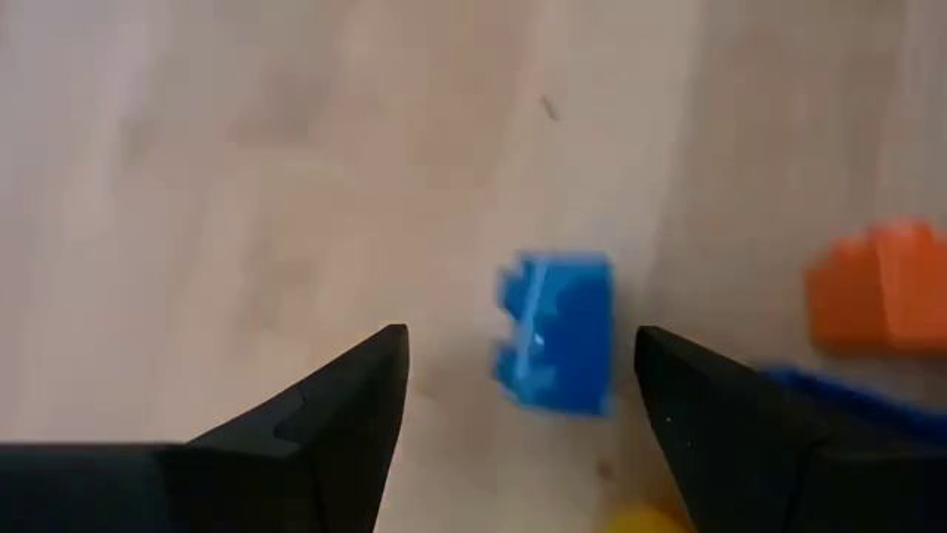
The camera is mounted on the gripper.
Am I, at my fingertips, closer than 0.05 metres to the orange block at column 881, row 286? no
